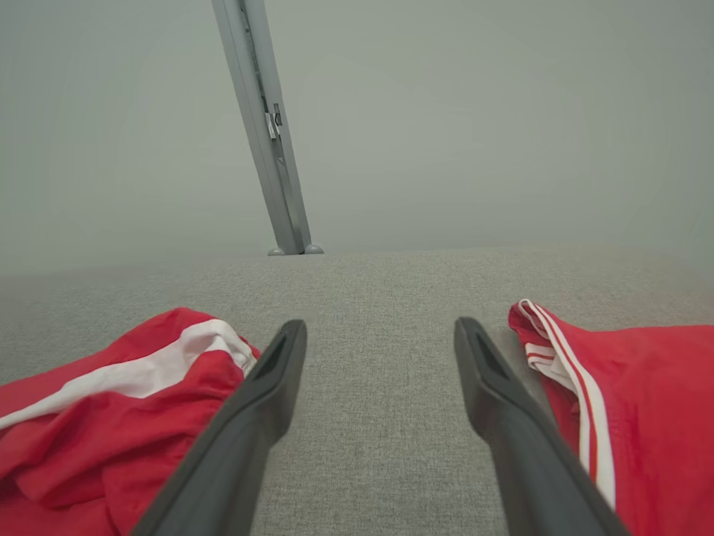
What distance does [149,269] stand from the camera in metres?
0.473

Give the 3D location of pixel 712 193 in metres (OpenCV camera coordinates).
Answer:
(0.610, -0.131, 0.593)

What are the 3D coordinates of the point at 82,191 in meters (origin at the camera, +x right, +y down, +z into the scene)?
(-0.556, -0.154, 0.776)

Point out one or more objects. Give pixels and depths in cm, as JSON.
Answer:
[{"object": "grey metal post", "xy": [265, 134], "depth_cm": 68.1}, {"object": "pale frosted wall", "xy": [532, 112], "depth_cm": 59.0}]

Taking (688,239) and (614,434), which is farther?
(688,239)

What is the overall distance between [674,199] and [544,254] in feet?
1.334

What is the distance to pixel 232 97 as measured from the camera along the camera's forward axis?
65.2cm

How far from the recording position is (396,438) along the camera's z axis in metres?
0.211

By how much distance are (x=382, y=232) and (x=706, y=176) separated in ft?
1.854

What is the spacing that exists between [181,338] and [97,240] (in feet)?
2.552

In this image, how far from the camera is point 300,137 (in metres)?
0.678

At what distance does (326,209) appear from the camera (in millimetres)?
740

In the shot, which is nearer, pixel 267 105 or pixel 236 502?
pixel 236 502

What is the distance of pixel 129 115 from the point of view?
0.686 m

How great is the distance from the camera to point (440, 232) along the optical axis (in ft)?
2.361

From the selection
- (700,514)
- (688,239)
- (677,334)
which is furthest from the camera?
(688,239)

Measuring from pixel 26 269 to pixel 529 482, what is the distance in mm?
1179

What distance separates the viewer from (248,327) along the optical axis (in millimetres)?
323
